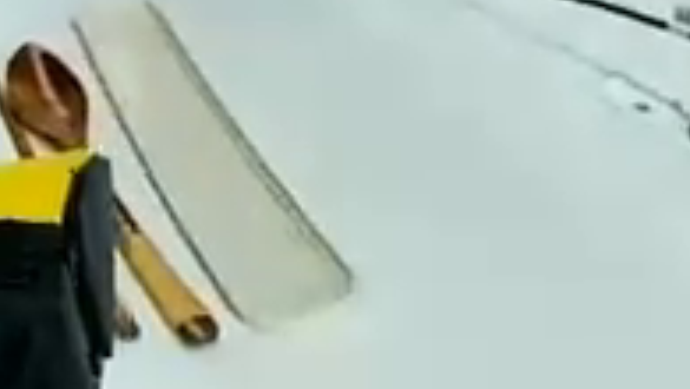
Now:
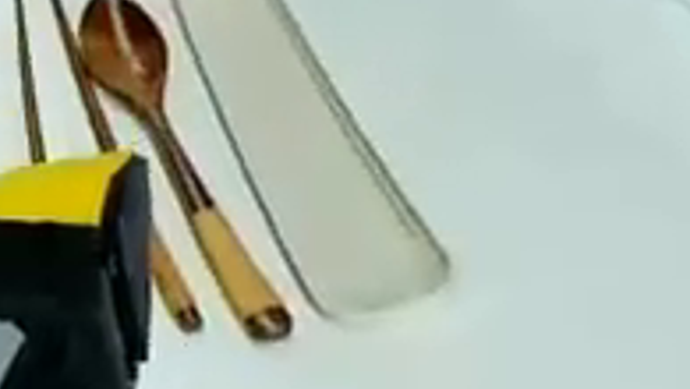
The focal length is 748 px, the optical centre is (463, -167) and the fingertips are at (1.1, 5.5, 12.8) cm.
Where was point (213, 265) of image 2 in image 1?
[142, 280]
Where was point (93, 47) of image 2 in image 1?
[20, 96]
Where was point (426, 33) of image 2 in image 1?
[319, 80]
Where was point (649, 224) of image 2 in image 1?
[534, 241]
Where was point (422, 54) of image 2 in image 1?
[317, 98]
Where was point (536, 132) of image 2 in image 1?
[424, 164]
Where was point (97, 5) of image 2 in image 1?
[20, 58]
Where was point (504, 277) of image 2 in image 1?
[406, 288]
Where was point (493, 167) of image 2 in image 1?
[387, 195]
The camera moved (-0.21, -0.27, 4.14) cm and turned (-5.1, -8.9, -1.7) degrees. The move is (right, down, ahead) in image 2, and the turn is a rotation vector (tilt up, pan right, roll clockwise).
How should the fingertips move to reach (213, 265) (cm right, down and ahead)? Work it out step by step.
In image 1: (142, 280)
Lens distortion: too large to triangulate
Depth by eye ~ 21.6 cm
Right of the camera ~ -8.6 cm
Down from the camera ~ 14.9 cm
From the fingertips = (right, down, depth) - fingertips = (-8.6, 14.9, 21.6) - (1.1, 5.5, 12.8) = (-9.7, 9.4, 8.8) cm
Between the fingers? no
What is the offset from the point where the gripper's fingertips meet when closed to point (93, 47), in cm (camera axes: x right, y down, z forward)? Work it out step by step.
In image 1: (20, 96)
Lens distortion: too large to triangulate
Depth by eye ~ 28.9 cm
Right of the camera ~ -16.2 cm
Down from the camera ~ 9.4 cm
From the fingertips = (right, down, depth) - fingertips = (-16.2, 9.4, 28.9) - (1.1, 5.5, 12.8) = (-17.3, 3.9, 16.1) cm
Between the fingers? no
